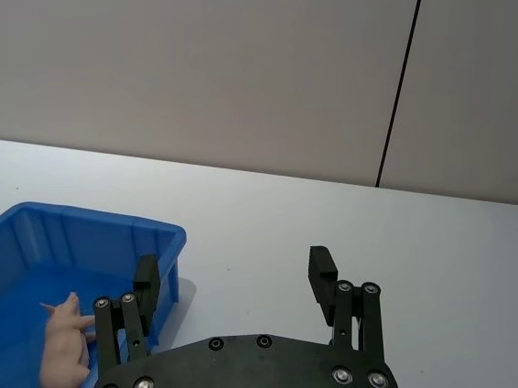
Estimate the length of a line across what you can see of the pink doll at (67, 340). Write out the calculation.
Physical span ~ 3.2 cm
Opposite edges: (45, 338), (89, 342)
Span in pixels = sqrt((89 - 45)**2 + (342 - 338)**2) = 44 px
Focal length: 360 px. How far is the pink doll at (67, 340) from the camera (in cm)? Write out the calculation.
Depth = focal length * physical span / span in pixels = 360 * 3.2 / 44 = 26.2 cm
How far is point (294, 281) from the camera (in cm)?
36.3
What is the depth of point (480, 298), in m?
0.344
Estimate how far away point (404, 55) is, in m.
0.447
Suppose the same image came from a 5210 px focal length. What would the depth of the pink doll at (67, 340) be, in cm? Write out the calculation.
Depth = focal length * physical span / span in pixels = 5210 * 3.2 / 44 = 378.9 cm
